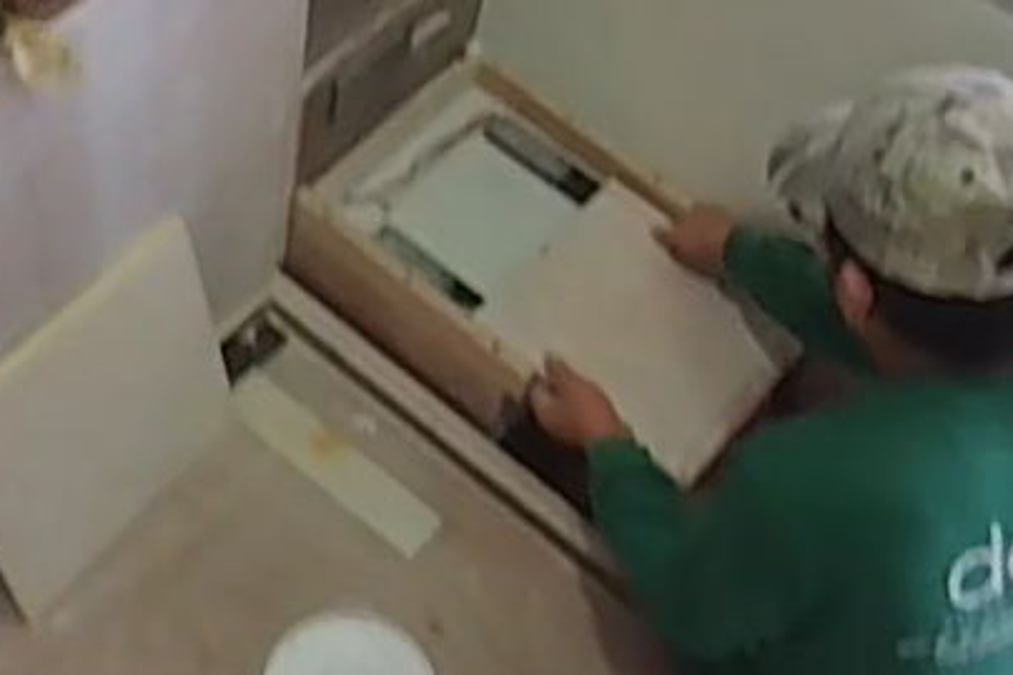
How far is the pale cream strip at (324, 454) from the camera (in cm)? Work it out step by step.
Opposite edges: (235, 384), (428, 541)
True size ≈ 31.0 cm
Size in pixels = sqrt((428 - 235)^2 + (541 - 384)^2) = 249 px
Focal length ≈ 1460 px
Depth = focal length * true size / size in pixels = 1460 * 31.0 / 249 = 181.8 cm
